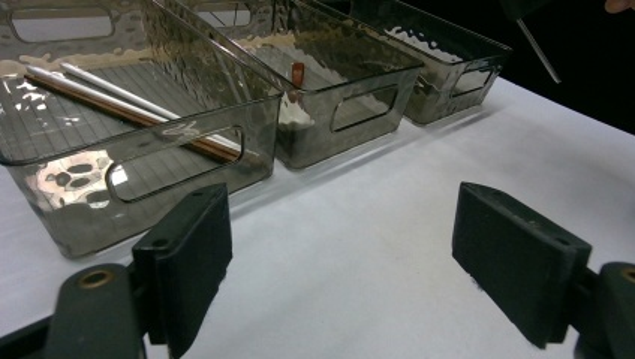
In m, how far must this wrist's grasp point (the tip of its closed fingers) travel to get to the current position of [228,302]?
0.112

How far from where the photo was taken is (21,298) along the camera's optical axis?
0.553 ft

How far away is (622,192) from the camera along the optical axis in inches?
13.46

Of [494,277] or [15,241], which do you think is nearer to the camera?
[494,277]

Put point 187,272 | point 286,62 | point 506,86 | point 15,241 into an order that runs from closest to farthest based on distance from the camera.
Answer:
point 187,272, point 15,241, point 286,62, point 506,86

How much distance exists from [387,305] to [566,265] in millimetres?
149

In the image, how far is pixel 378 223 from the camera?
25.1 cm

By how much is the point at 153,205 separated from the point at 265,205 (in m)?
0.077

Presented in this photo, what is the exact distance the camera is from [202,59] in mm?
301

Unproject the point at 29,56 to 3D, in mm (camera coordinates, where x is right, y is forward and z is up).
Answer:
(-286, 321, 124)

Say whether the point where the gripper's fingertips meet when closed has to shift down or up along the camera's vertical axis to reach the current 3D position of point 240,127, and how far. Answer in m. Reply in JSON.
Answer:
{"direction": "up", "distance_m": 0.042}

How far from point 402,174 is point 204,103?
0.207m

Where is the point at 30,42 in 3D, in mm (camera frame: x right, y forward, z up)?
(-281, 317, 135)

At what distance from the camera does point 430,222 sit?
0.261m

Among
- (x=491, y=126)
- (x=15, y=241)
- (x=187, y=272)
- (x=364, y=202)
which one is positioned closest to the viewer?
(x=187, y=272)

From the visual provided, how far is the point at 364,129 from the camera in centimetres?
30.9

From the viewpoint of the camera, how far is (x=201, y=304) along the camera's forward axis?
0.075m

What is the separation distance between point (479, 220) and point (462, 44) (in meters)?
0.444

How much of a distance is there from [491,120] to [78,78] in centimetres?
48.2

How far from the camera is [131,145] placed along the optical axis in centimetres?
16.7

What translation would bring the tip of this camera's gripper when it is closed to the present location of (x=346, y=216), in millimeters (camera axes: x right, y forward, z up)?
(13, 138, -21)

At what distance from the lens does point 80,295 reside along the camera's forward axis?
0.056m

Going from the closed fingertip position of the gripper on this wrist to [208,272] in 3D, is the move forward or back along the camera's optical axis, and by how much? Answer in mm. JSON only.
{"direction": "back", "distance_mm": 34}

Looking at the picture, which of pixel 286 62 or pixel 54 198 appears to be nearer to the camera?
pixel 54 198

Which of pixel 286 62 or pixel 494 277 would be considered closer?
pixel 494 277

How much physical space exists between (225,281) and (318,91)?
143mm

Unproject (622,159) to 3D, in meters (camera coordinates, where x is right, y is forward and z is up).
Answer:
(0.374, 0.396, 0.026)
